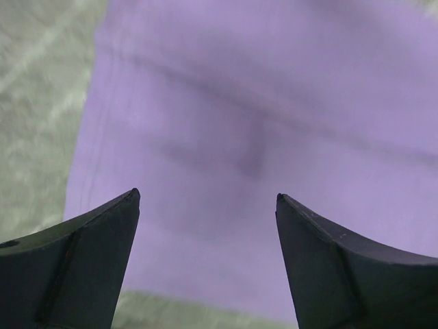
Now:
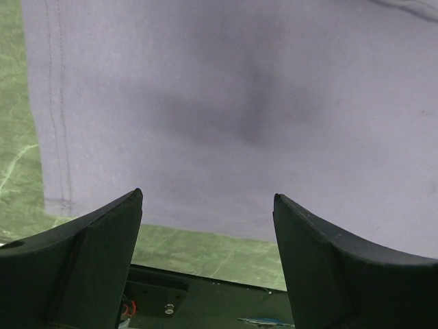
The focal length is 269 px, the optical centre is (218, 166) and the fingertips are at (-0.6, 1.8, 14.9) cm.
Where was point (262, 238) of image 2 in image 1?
[245, 308]
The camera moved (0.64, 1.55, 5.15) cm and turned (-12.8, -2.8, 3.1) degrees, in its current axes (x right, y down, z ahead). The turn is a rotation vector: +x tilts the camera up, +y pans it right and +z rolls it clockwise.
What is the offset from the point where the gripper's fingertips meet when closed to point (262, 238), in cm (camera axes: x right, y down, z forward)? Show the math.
Match in image 1: (245, 308)
Lens distortion: small
Corrected for the turn = (245, 308) rotated by (12.8, 2.8, -3.1) degrees = (261, 237)
Shift in x = 261 - 262 = -1 px, too small to triangulate
Estimated depth: about 28.7 cm
Right of the camera: about 4.8 cm
Down from the camera: about 7.8 cm
From the fingertips = (right, down, depth) - fingertips = (4.8, 7.8, 28.7) - (-0.6, 1.8, 14.9) = (5.4, 6.0, 13.8) cm
Between the fingers? no
